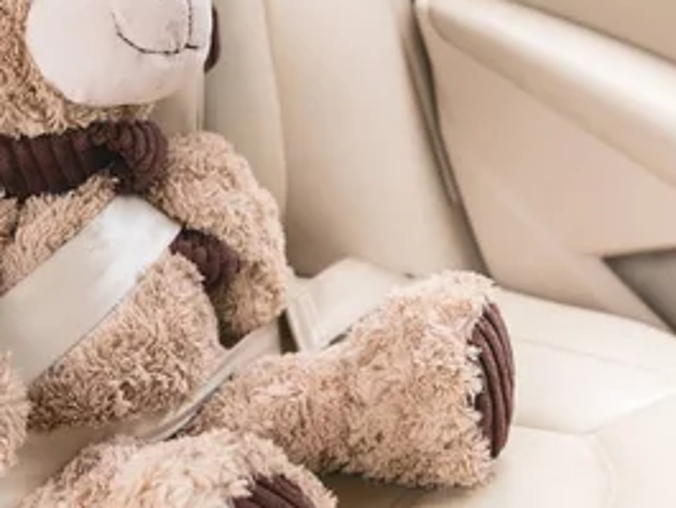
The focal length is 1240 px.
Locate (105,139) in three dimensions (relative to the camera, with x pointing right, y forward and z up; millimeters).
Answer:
(-185, 975, 91)

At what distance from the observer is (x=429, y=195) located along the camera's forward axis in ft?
4.75

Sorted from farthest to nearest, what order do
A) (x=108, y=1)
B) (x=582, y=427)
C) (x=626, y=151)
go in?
1. (x=626, y=151)
2. (x=582, y=427)
3. (x=108, y=1)

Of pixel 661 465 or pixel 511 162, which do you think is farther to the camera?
pixel 511 162

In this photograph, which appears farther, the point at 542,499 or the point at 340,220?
the point at 340,220

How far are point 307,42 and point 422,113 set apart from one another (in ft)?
0.59

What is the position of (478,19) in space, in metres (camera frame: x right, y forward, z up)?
(0.16, 1.40, 0.27)

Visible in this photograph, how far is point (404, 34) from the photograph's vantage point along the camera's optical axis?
1.45 metres

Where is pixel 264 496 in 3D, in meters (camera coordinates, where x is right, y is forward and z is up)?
(-0.05, 0.79, -0.15)

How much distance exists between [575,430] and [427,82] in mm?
532

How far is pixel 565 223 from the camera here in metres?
1.40

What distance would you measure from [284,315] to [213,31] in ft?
1.09

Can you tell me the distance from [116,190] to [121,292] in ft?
0.29

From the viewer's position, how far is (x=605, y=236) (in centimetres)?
137

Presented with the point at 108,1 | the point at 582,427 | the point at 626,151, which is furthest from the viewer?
the point at 626,151

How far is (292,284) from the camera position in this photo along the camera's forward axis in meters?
1.21

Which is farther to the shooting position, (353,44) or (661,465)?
(353,44)

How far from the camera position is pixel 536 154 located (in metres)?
1.40

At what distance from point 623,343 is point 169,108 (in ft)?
1.63

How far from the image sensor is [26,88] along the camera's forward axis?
92 centimetres

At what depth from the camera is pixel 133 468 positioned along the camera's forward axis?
83cm

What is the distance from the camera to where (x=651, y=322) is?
1.38 meters

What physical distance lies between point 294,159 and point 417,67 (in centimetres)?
20
